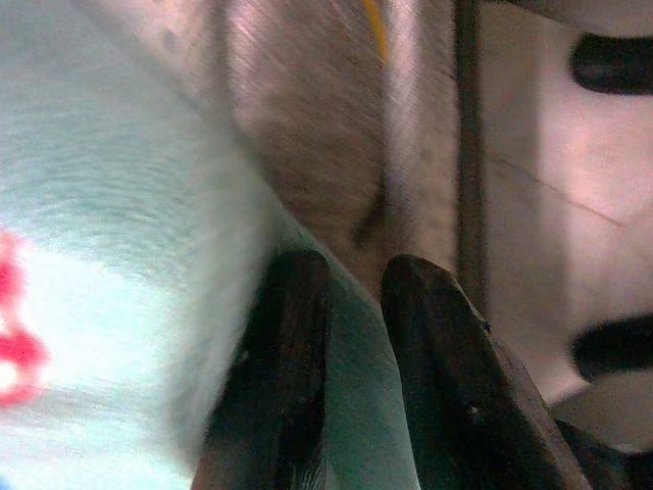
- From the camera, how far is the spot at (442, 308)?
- The spot at (442, 308) has a depth from the camera of 0.074 m.
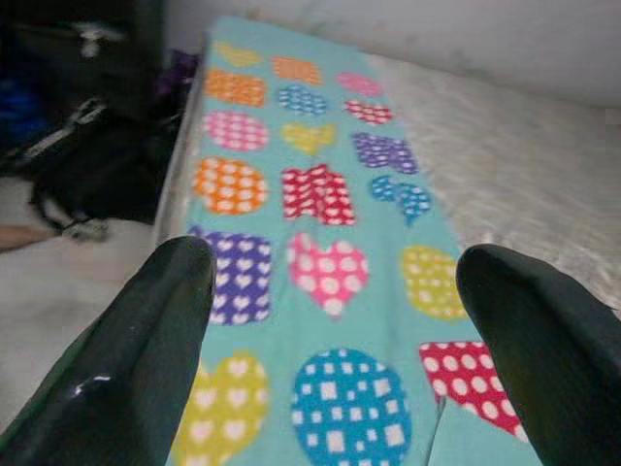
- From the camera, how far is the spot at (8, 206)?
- The spot at (8, 206) has a depth from the camera of 0.667 m.
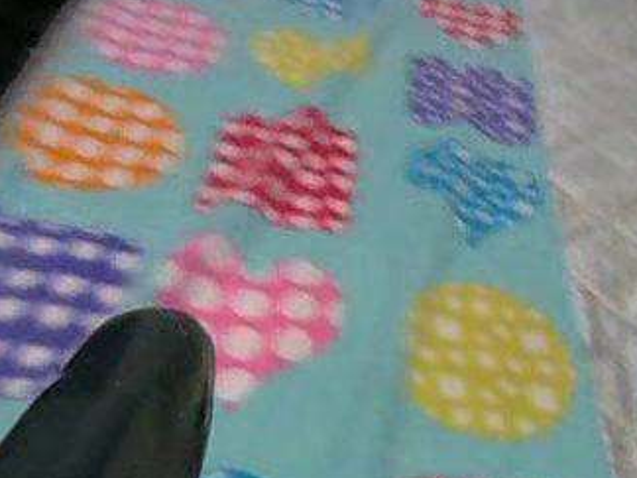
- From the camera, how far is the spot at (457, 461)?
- The spot at (457, 461) has a depth from the camera of 0.325 m.
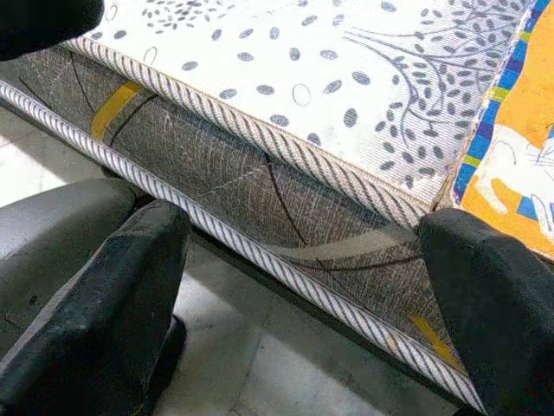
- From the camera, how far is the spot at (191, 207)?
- The spot at (191, 207) has a depth from the camera of 0.212 m.
